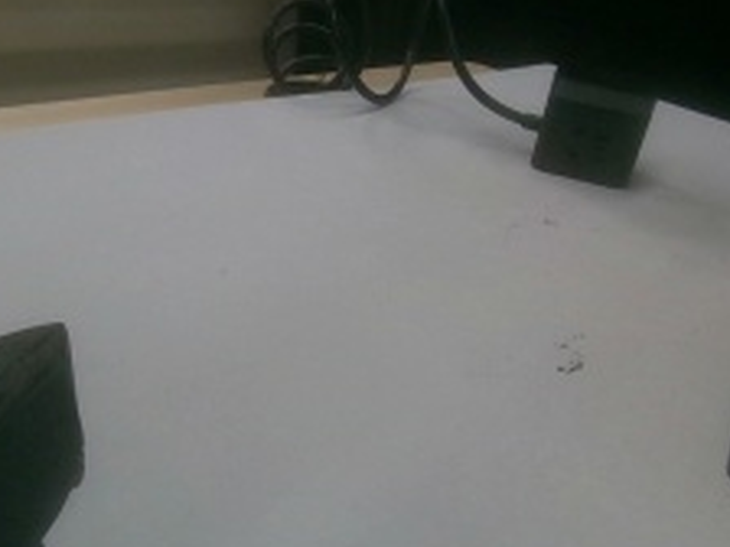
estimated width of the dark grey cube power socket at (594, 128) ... 0.054 metres.
